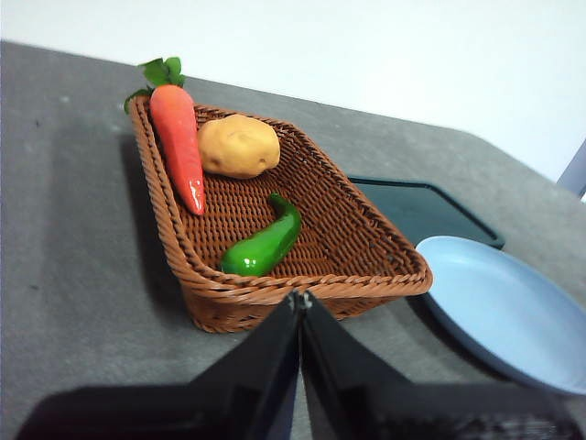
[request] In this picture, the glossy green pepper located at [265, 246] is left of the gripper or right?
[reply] Left.
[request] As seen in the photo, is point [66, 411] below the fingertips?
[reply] Yes.
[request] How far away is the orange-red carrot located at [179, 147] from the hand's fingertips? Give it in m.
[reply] ~0.289 meters.
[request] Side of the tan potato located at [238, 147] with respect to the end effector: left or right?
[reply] Left.
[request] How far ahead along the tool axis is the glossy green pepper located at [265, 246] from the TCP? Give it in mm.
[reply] ~173 millimeters.
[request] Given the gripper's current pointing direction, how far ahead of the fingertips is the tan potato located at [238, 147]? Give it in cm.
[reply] ~30.1 centimeters.
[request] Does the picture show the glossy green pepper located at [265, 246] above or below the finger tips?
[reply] Above.
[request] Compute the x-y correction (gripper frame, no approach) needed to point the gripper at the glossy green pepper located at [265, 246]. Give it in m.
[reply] Left 0.027 meters, down 0.053 meters.
